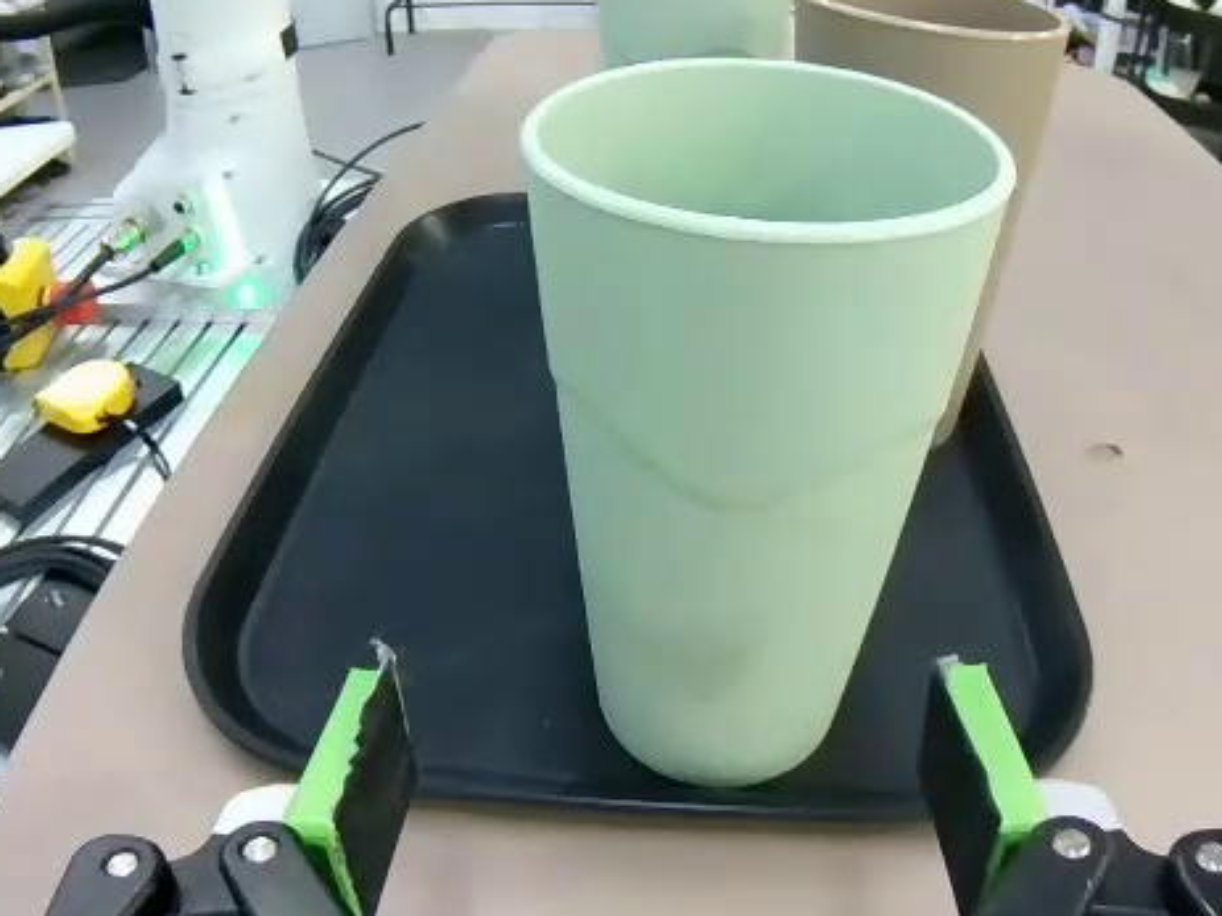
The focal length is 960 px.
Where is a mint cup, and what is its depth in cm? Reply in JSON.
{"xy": [766, 233], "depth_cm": 12.7}
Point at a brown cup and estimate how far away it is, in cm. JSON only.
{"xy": [972, 46], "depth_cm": 23.5}
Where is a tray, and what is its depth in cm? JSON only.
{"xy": [405, 516], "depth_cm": 31.2}
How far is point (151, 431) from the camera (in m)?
0.578
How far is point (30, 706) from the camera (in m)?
0.385
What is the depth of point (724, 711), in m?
0.204
